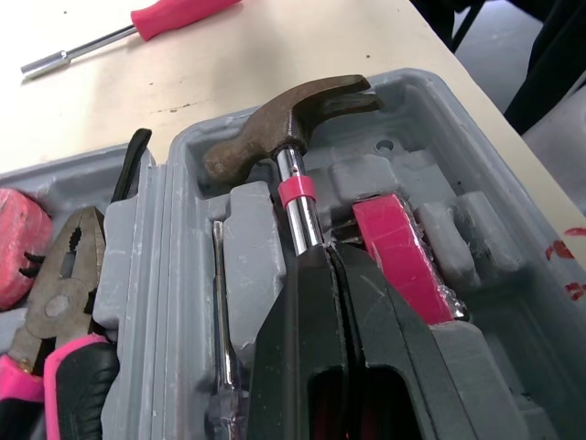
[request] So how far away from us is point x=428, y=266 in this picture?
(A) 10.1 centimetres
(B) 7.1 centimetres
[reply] (A) 10.1 centimetres
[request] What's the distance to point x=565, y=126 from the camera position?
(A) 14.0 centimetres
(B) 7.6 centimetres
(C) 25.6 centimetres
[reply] (C) 25.6 centimetres
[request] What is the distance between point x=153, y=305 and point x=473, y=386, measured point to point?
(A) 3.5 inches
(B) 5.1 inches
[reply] (A) 3.5 inches
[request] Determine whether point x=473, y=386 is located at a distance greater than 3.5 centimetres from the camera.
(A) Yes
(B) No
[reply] (A) Yes
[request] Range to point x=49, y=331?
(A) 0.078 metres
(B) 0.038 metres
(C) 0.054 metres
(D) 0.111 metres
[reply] (D) 0.111 metres
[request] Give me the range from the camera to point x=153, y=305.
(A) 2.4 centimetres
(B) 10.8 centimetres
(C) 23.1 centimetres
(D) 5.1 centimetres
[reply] (B) 10.8 centimetres
